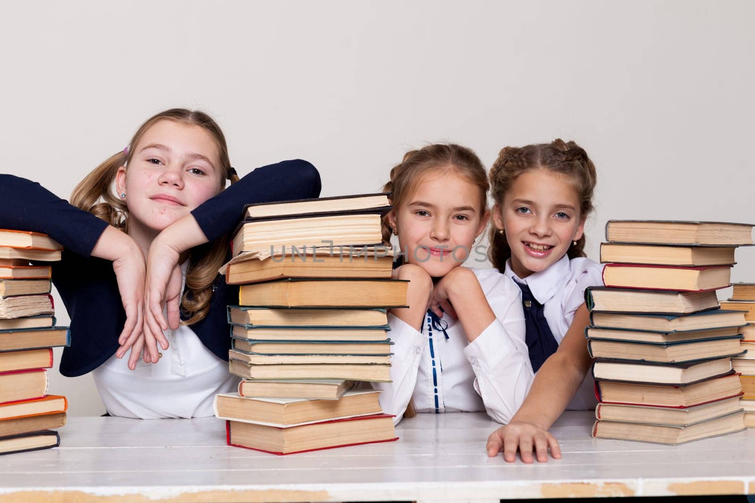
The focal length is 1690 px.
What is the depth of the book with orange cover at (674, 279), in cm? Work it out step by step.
Edges: (602, 277), (730, 278)
True size ≈ 15.3 cm
Size in the image = sqrt((730 - 602)^2 + (278 - 277)^2) = 128 px
Depth = focal length * true size / size in the image = 1690 * 15.3 / 128 = 202.0 cm
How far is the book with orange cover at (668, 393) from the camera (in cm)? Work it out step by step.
Edges: (597, 397), (741, 388)
True size ≈ 17.3 cm
Size in the image = sqrt((741 - 597)^2 + (397 - 388)^2) = 144 px
Depth = focal length * true size / size in the image = 1690 * 17.3 / 144 = 203.0 cm
